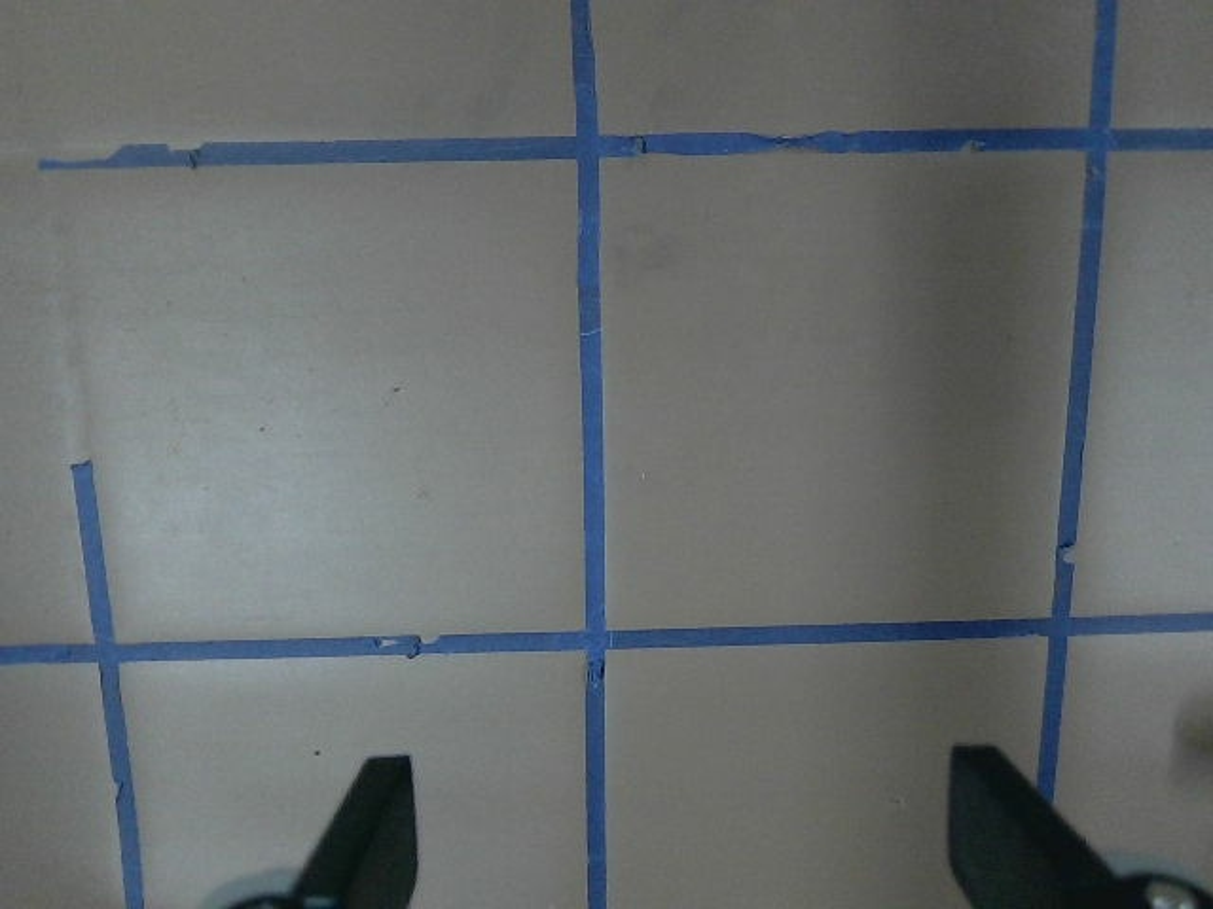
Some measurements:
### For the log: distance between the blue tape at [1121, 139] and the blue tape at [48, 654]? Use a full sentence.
A string stretched from the blue tape at [1121, 139] to the blue tape at [48, 654] would measure 57.9 cm.

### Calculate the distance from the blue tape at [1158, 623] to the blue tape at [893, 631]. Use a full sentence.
A string stretched from the blue tape at [1158, 623] to the blue tape at [893, 631] would measure 13.9 cm.

